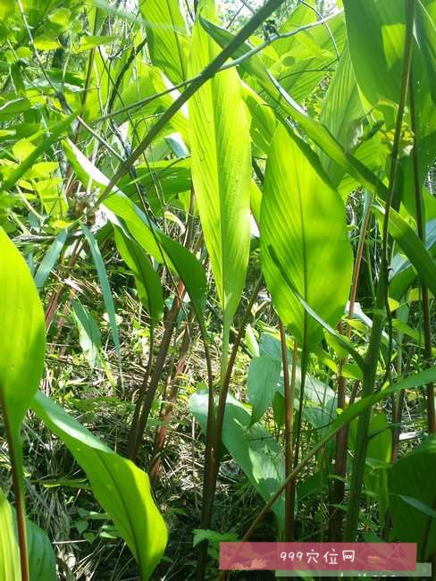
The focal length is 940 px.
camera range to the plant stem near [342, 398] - 1.7 metres
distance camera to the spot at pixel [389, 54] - 1.3 metres
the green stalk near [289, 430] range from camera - 1.5 metres
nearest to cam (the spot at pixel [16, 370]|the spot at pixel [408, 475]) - the spot at pixel [16, 370]
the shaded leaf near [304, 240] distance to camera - 1.4 metres
